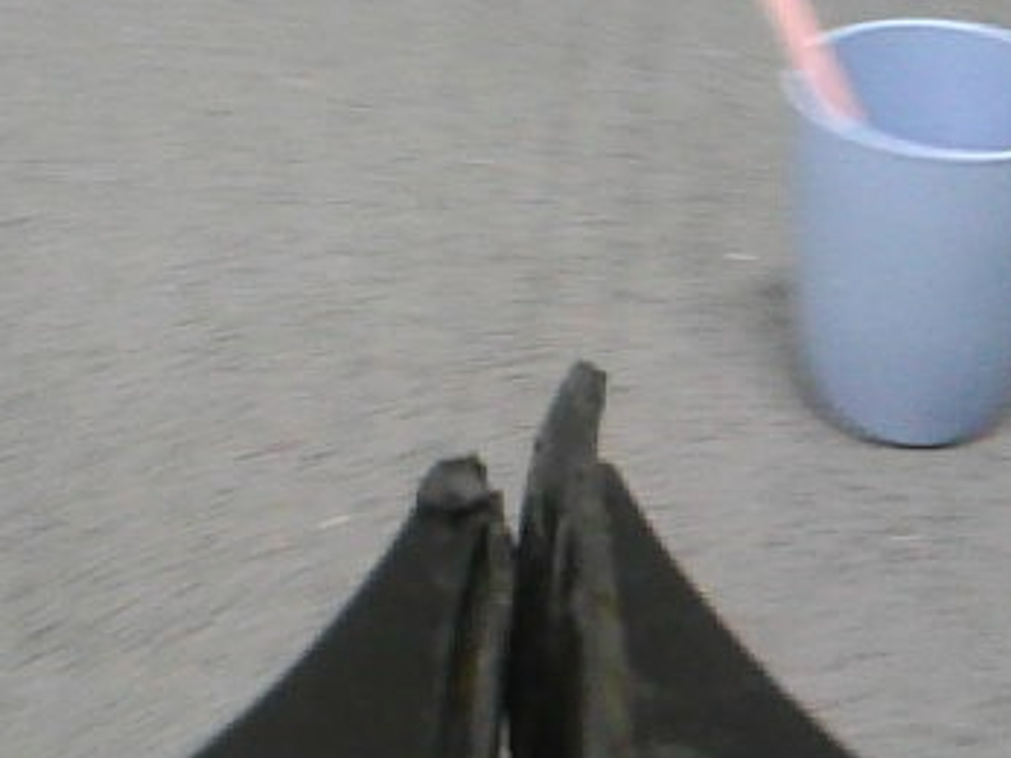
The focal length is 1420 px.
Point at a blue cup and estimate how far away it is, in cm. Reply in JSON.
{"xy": [933, 202], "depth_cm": 35.2}
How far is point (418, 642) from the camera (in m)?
0.088
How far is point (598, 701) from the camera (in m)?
0.083
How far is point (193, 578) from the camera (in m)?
0.371
